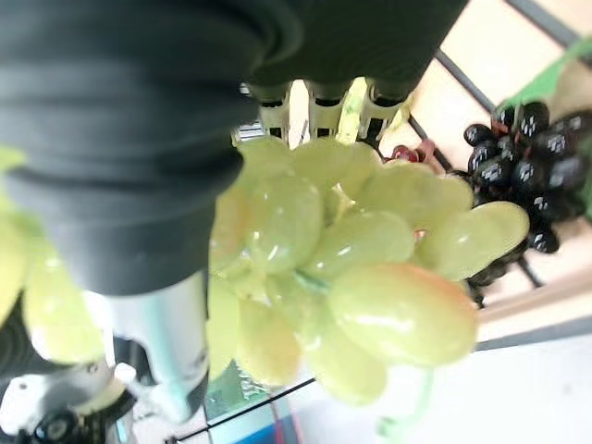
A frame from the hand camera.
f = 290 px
Operator: For the point at (x=194, y=341) and the point at (x=222, y=287), whose distance to the camera is larger?
Robot: The point at (x=222, y=287).
Operator: I'd like the distance from the camera to the point at (x=288, y=379).
Robot: Approximately 11.1 cm.
Operator: Compute the depth of the point at (x=17, y=157) in camera coordinates.
Robot: Approximately 6.1 cm.
Operator: What is the depth value of the point at (x=150, y=388)?
Robot: Approximately 6.5 cm.
Operator: Let me know the depth of the point at (x=286, y=295).
Robot: Approximately 9.1 cm.
Operator: Say the depth of the point at (x=235, y=229).
Robot: Approximately 8.4 cm.
Operator: Distance between the point at (x=222, y=287) and the point at (x=17, y=157) please
Robot: Approximately 6.4 cm.
Operator: Measure how far the point at (x=286, y=295) and the point at (x=235, y=229) are from each other.
Robot: Approximately 2.6 cm.
